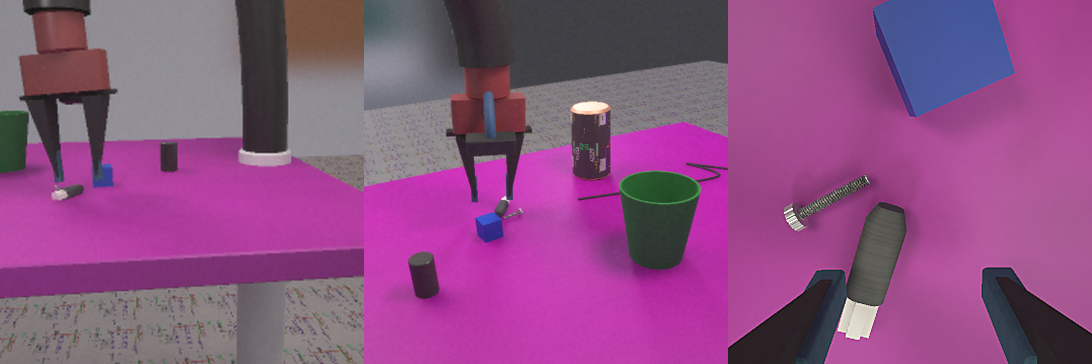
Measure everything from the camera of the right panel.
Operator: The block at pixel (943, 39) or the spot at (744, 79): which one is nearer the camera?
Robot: the block at pixel (943, 39)
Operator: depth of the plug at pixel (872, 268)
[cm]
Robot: 10.7 cm
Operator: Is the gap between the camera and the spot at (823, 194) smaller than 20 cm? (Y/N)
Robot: Y
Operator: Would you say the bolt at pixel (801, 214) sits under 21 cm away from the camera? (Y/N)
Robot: Y
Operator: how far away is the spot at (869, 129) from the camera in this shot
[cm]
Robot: 11.1 cm
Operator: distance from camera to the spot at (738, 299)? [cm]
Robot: 12.0 cm
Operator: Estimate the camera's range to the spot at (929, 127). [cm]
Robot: 11.2 cm
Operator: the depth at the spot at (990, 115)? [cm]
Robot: 11.3 cm
